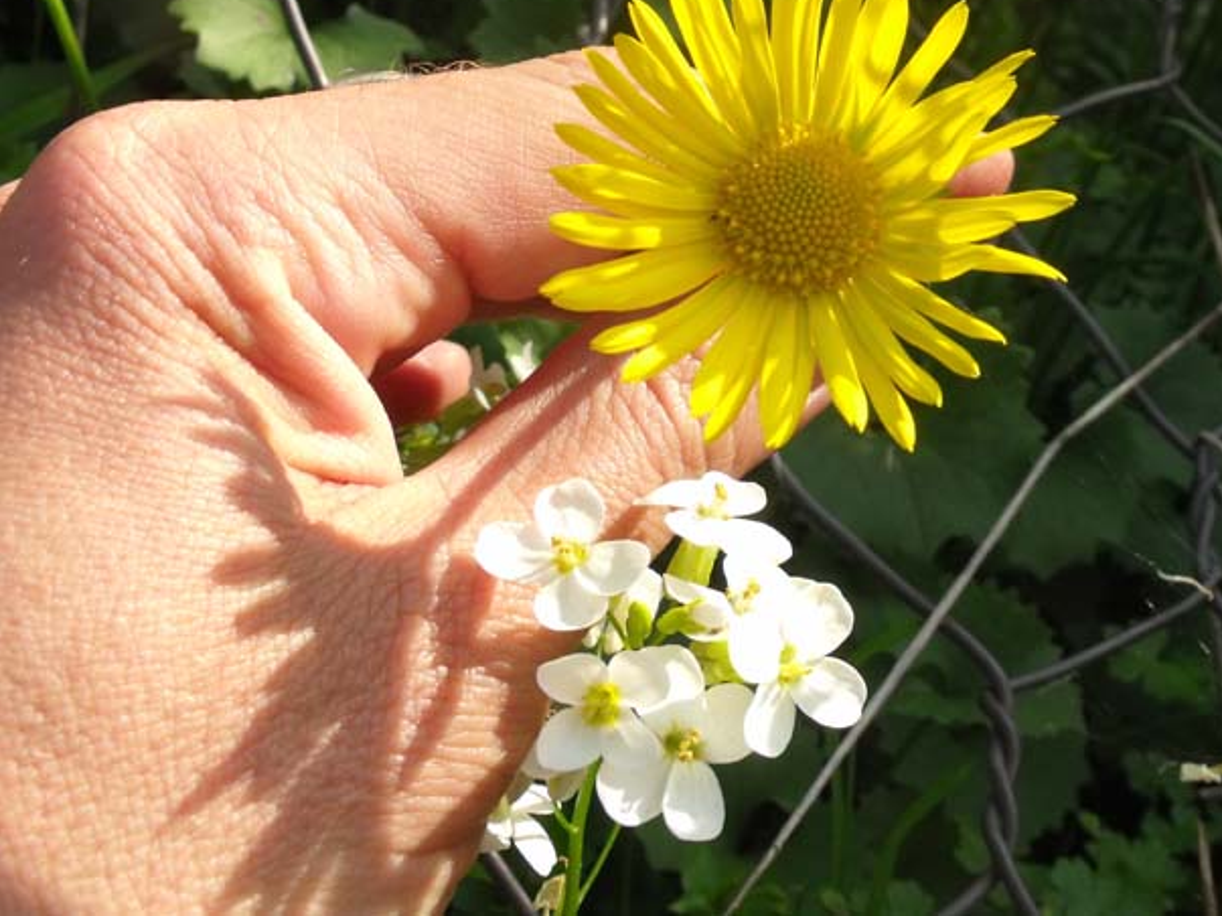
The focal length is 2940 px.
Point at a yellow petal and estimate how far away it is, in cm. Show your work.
Location: (633, 280)
Opposite edges: (546, 296), (722, 262)
Size in the image = √((722 − 546)² + (296 − 262)²) = 179 px
Actual size ≈ 1.7 cm
Distance = focal length × actual size / size in the image = 2940 × 1.7 / 179 = 27.9 cm
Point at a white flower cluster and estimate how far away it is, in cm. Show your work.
Location: (667, 657)
Opposite edges: (525, 860), (765, 495)
Size in the image = √((765 − 525)² + (860 − 495)²) = 437 px
Actual size ≈ 3.9 cm
Distance = focal length × actual size / size in the image = 2940 × 3.9 / 437 = 26.2 cm
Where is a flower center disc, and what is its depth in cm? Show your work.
Location: (799, 213)
Opposite edges: (724, 244), (876, 183)
Size in the image = √((876 − 724)² + (244 − 183)²) = 164 px
Actual size ≈ 1.6 cm
Distance = focal length × actual size / size in the image = 2940 × 1.6 / 164 = 28.7 cm
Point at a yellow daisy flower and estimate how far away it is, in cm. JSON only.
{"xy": [789, 195], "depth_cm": 27.9}
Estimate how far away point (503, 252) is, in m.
0.302
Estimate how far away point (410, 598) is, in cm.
27.0
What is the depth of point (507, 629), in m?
0.273
